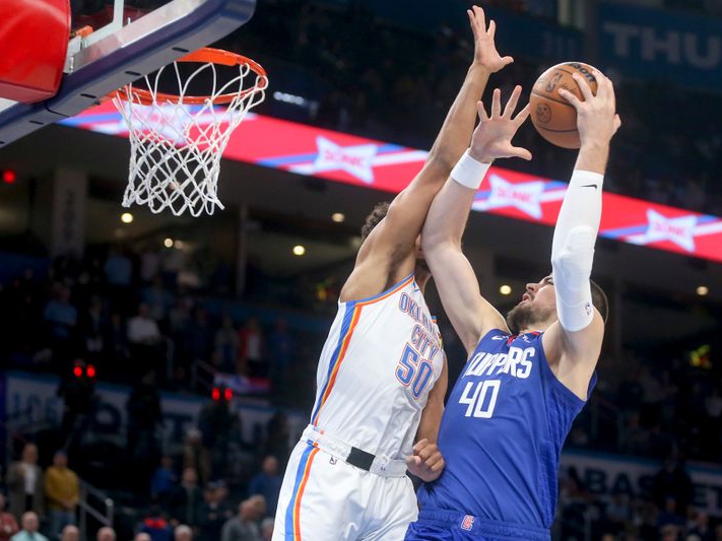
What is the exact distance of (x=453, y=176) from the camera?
4341 mm

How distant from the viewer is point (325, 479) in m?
4.13

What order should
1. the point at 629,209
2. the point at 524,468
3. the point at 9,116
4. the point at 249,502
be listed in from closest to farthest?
the point at 524,468, the point at 9,116, the point at 249,502, the point at 629,209

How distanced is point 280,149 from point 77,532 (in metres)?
5.61

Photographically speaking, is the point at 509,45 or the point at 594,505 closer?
the point at 594,505

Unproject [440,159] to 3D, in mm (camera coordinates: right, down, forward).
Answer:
(308, -431, 4505)

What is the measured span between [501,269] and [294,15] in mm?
6193

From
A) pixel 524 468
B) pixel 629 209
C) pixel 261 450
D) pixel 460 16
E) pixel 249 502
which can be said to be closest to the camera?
pixel 524 468

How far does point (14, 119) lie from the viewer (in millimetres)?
4578

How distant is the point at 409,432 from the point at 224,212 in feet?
50.9

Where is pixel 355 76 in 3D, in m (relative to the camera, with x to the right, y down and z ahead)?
(-0.08, -3.06, 18.27)

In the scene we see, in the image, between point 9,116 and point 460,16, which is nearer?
point 9,116

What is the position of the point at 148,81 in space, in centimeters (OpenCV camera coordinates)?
(-101, -90, 548)

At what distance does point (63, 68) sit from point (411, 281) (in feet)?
5.10

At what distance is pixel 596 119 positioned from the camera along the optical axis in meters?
3.83

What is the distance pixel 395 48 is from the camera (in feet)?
65.1

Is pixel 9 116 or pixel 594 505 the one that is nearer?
pixel 9 116

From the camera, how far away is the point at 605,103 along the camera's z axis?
12.7ft

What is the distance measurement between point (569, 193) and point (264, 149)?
1026 centimetres

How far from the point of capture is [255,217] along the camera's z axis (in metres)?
19.9

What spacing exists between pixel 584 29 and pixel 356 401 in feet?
66.0

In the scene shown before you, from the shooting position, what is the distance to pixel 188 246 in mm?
19148

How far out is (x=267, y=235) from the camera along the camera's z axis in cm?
2020
